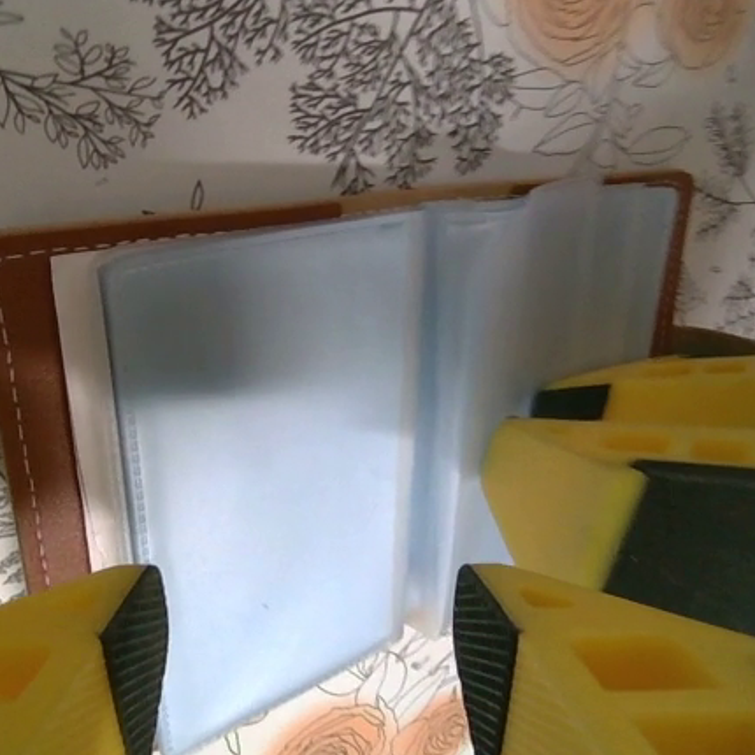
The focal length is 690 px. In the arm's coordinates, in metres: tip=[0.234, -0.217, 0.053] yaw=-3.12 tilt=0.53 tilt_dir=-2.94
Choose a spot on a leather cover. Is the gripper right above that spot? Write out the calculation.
Leather cover: pixel (13, 257)
Spot straight below the gripper: (215, 485)
Offset right in the image ~ -0.026 m
Offset up in the image ~ 0.044 m
Image right, in the arm's axes = (cos(yaw), sin(yaw)) = (cos(-3.12), sin(-3.12)) = (-1.000, -0.022)
Image up, in the arm's axes = (-sin(yaw), cos(yaw)) = (0.022, -1.000)
Move = offset right * image right + offset up * image up = -0.026 * (-1.000, -0.022) + 0.044 * (0.022, -1.000) = (0.027, -0.043) m
Target = tip + move = (0.234, -0.217) + (0.027, -0.043) = (0.261, -0.260) m
Distance to move = sqrt(0.027**2 + (-0.043)**2) = 0.051 m
Lined up (within 0.02 m)? 0.051 >= 0.02, so no
